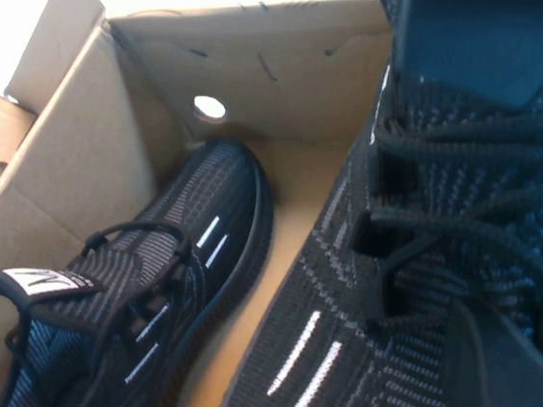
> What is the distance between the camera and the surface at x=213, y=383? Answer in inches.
The estimated depth of the surface at x=213, y=383 from the camera is 14.1 in.
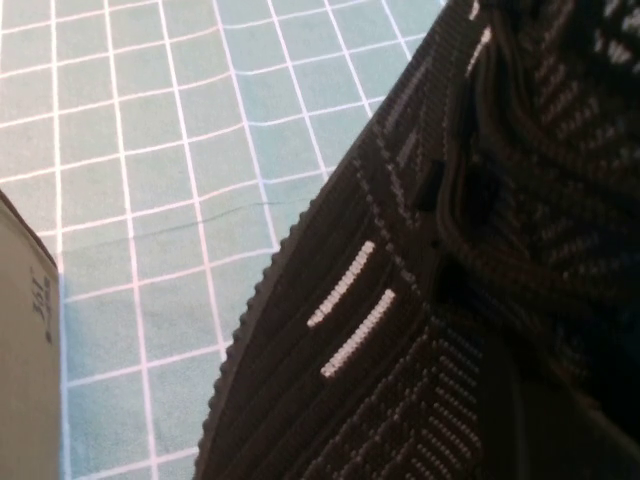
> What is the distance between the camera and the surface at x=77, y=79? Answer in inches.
The estimated depth of the surface at x=77, y=79 from the camera is 16.2 in.
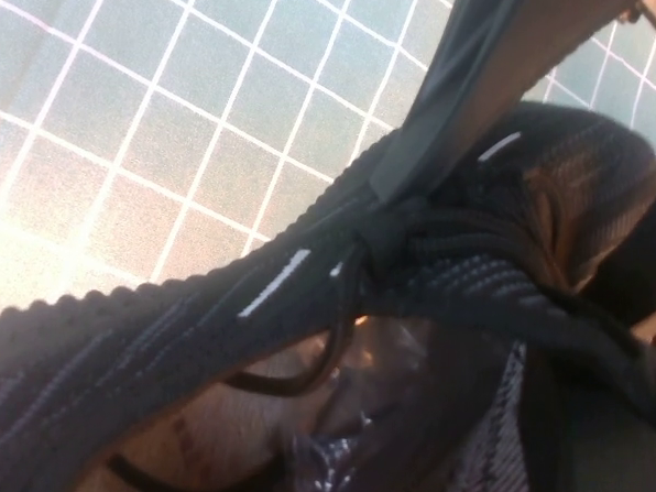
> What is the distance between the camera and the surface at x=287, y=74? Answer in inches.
The estimated depth of the surface at x=287, y=74 from the camera is 15.5 in.
